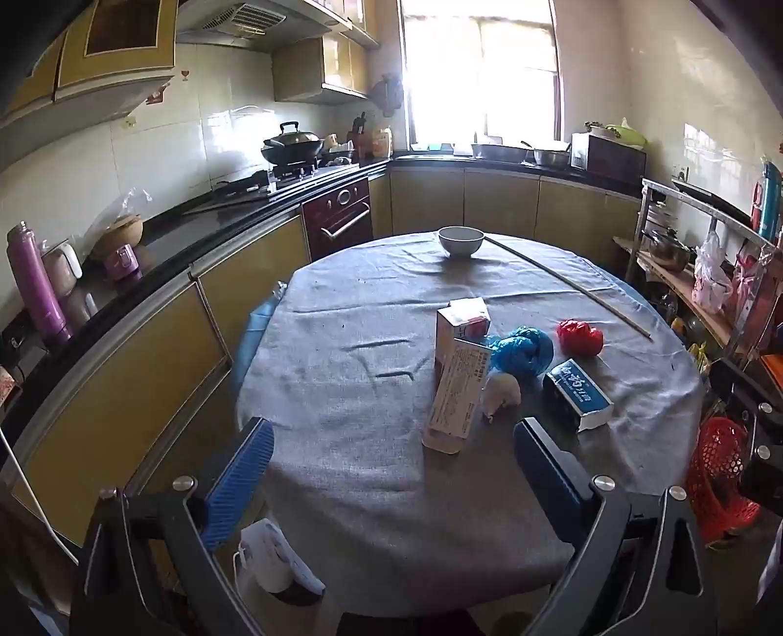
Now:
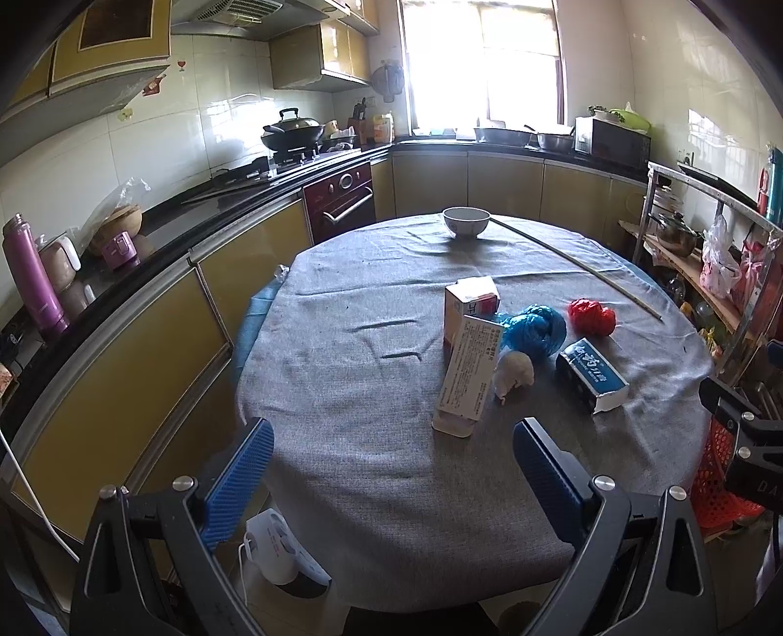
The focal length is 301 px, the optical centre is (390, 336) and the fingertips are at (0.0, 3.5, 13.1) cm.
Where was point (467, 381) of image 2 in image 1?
[455, 401]
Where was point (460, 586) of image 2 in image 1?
[450, 593]
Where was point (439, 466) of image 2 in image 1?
[428, 480]
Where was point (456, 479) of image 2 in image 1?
[445, 492]
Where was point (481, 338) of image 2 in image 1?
[470, 361]
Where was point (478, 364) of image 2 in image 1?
[466, 385]
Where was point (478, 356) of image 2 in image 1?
[467, 377]
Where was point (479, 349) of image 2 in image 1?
[467, 371]
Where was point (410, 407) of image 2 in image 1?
[402, 424]
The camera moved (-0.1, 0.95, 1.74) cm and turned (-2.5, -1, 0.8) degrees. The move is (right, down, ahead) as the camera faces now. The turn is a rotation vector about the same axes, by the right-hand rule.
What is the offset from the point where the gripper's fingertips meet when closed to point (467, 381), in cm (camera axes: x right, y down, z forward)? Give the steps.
Same point in image 1: (455, 401)
Lens distortion: small
Without the rotation = (455, 401) rotated by (2.5, 1, -0.8) degrees = (461, 387)
Disparity in x = 461 − 467 = -6 px, too small to triangulate
Depth by eye ≈ 29.2 cm
Right of the camera ≈ 7.7 cm
Down from the camera ≈ 4.5 cm
Offset = (right, down, depth) − fingertips = (7.7, 4.5, 29.2) − (0.0, 3.5, 13.1) = (7.7, 1.0, 16.1) cm
Between the fingers? no
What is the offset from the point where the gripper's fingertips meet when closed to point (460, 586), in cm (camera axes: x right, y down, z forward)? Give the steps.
Same point in image 1: (450, 593)
Lens distortion: too large to triangulate
Depth by eye ≈ 17.5 cm
Right of the camera ≈ 5.6 cm
Down from the camera ≈ 20.3 cm
Offset = (right, down, depth) − fingertips = (5.6, 20.3, 17.5) − (0.0, 3.5, 13.1) = (5.6, 16.8, 4.4) cm
Between the fingers? no
